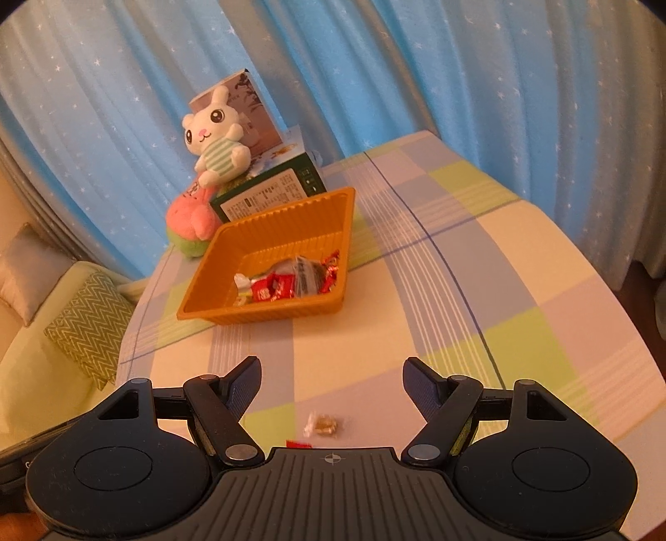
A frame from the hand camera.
Can you tell me which is farther away, the spot at pixel column 546, row 227 or the spot at pixel column 299, row 86? the spot at pixel column 299, row 86
distance camera the spot at pixel column 96, row 402 ~1008 mm
Depth reading at the spot at pixel column 78, row 206? ~1037 mm
What distance separates the spot at pixel column 408, row 420 from the camera? ~276 mm
what is distance between the spot at pixel column 78, row 206 and the spot at pixel column 546, row 227 ~1642 mm
